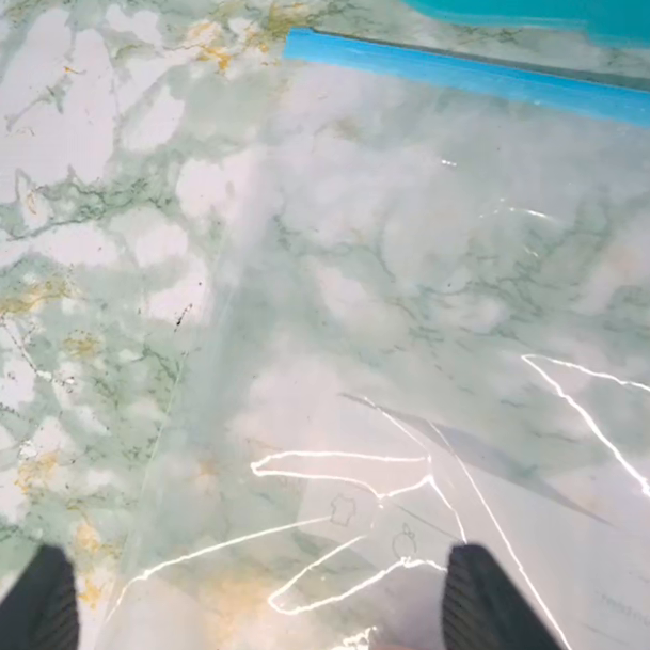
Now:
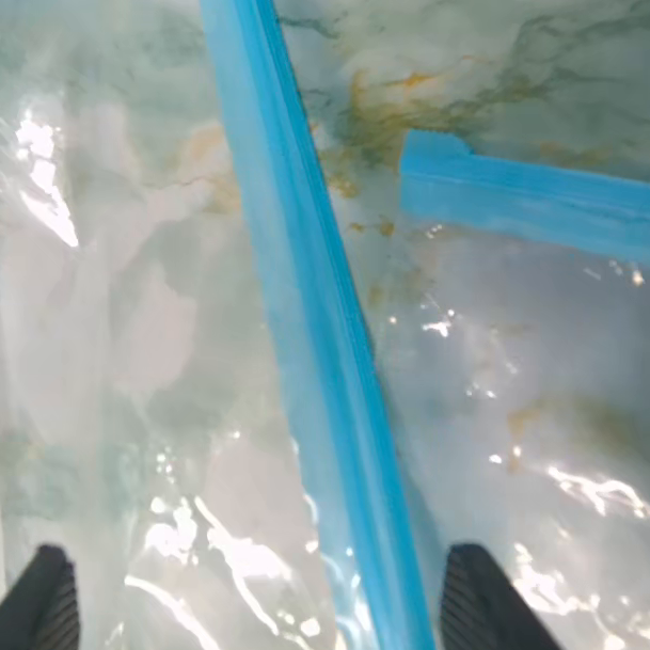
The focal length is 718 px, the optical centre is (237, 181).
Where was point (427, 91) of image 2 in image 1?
[304, 13]
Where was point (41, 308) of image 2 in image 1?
[94, 115]
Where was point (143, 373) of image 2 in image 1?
[153, 139]
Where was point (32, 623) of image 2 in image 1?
on the gripper
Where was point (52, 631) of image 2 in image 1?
on the gripper
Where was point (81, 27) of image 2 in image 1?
out of view
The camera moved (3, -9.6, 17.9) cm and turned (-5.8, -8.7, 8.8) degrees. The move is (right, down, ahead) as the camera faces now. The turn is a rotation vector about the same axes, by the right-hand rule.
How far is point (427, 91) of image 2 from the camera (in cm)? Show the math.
Same point in image 1: (304, 13)
Lens distortion: small, but non-square pixels can throw off triangulation
Depth ≈ 13.5 cm
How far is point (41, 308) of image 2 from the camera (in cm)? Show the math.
Same point in image 1: (94, 115)
Lens distortion: small, but non-square pixels can throw off triangulation
Depth ≈ 20.0 cm
